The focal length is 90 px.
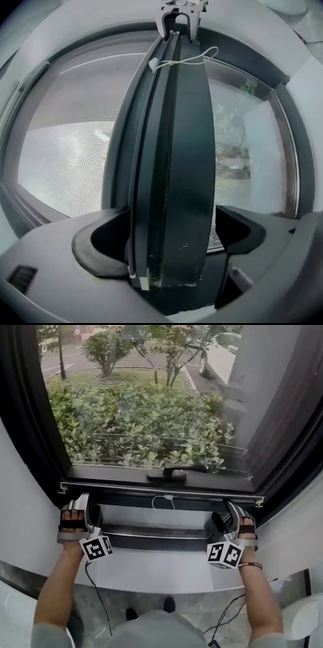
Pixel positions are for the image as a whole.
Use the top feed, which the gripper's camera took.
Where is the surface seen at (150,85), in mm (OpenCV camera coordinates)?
(-20, -117, 127)

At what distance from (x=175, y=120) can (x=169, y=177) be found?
7.6 centimetres

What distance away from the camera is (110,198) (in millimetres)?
100

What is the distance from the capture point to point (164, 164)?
0.369ft

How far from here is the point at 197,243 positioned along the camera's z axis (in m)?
0.095

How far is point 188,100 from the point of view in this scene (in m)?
0.129

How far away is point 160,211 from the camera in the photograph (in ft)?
0.337

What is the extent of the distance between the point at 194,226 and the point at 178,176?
6.7 cm

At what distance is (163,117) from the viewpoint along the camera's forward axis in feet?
0.394

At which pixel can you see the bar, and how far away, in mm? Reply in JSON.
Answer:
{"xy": [174, 158], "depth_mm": 115}

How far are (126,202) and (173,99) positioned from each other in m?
0.152

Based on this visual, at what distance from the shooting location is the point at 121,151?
11.0 cm

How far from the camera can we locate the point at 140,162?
0.105 metres

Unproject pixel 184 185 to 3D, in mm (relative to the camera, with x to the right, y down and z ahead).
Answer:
(27, 29, 108)
